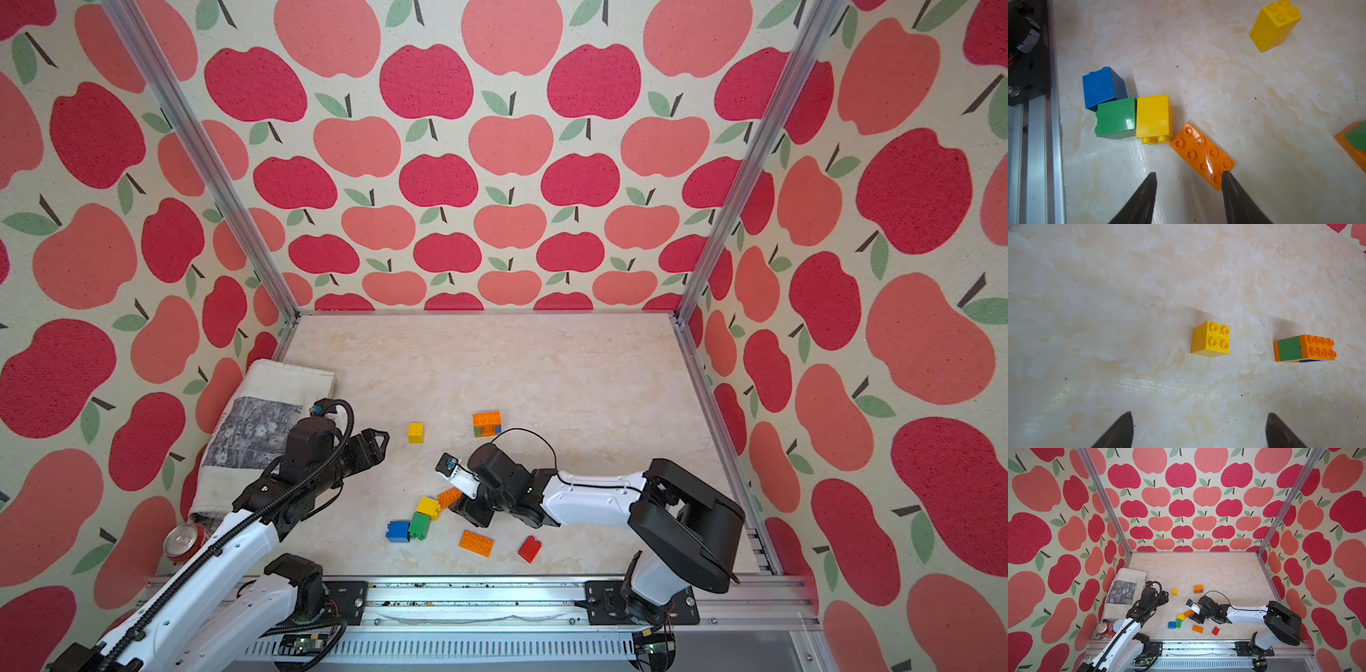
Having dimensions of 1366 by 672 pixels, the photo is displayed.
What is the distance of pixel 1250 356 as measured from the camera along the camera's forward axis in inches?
10.92

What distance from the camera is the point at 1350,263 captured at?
1.639 ft

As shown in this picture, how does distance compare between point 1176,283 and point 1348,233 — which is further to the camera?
point 1348,233

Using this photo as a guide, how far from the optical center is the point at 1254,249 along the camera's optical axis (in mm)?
330

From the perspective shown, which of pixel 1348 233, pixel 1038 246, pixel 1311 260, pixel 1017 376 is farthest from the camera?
pixel 1348 233

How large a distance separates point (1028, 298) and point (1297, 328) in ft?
1.28

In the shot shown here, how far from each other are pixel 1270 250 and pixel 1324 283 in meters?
0.18

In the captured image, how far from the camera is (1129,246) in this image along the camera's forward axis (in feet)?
0.76

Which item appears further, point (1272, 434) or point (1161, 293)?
point (1161, 293)

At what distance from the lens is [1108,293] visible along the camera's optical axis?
21.0cm

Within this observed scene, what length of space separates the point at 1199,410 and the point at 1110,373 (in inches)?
4.32

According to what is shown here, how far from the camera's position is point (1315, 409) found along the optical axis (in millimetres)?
314

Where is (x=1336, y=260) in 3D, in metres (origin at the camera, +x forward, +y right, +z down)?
(0.466, 0.416, -0.197)

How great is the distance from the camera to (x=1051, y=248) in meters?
0.20

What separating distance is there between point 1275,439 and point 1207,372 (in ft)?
0.52

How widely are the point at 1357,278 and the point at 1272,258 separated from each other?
36.4 cm

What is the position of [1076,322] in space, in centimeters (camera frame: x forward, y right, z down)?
(19.3, -11.1, -1.4)

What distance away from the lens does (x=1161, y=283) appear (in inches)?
9.42

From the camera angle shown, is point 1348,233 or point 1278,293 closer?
point 1278,293

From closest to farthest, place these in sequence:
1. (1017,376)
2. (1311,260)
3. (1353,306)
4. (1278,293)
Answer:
(1017,376)
(1278,293)
(1311,260)
(1353,306)

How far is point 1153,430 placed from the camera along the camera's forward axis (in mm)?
205

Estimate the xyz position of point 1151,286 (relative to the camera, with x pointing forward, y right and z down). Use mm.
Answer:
(233, -44, -60)

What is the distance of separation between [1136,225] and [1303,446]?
0.27 meters
